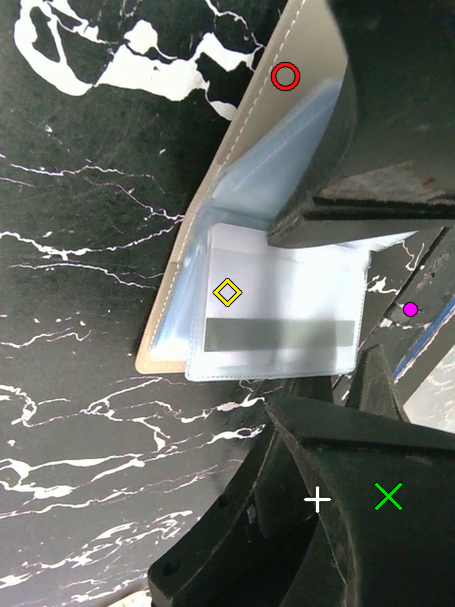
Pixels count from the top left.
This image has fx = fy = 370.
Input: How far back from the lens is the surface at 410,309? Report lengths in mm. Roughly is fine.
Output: 263 millimeters.
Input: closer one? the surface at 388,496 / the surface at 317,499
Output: The surface at 388,496.
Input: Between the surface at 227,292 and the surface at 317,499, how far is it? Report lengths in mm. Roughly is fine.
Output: 73 millimeters.
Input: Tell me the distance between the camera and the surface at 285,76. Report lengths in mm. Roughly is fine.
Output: 116 millimeters.
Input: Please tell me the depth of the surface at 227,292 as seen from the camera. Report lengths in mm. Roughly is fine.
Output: 138 millimeters.
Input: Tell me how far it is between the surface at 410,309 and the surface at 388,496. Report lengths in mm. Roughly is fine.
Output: 220 millimeters.
